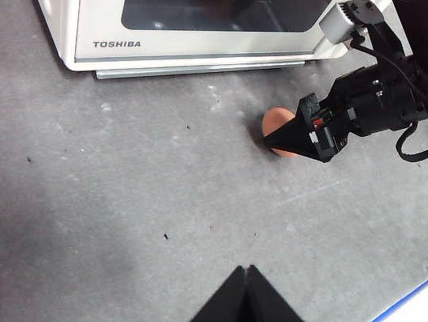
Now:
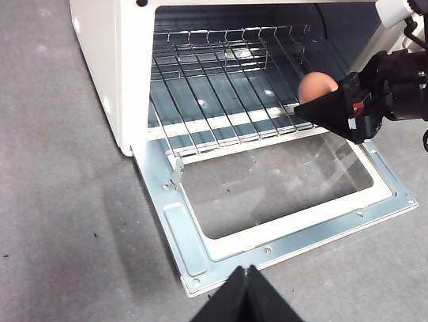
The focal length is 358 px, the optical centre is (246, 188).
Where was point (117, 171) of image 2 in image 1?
[57, 90]
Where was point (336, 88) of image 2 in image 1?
moved
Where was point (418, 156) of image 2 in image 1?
hidden
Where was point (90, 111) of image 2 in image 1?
[24, 19]
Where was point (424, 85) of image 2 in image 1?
moved
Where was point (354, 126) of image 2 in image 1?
moved
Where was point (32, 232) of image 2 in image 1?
out of view
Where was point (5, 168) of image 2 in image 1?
out of view
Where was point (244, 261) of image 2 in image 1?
[206, 199]
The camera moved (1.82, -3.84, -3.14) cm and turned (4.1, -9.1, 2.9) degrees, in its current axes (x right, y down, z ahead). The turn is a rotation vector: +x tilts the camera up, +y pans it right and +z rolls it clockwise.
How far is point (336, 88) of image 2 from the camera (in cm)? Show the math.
Same point in image 1: it moved, so can't triangulate
Depth ~ 41.0 cm
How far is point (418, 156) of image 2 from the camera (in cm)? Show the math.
Same point in image 1: hidden, so can't triangulate
Depth ~ 54.7 cm
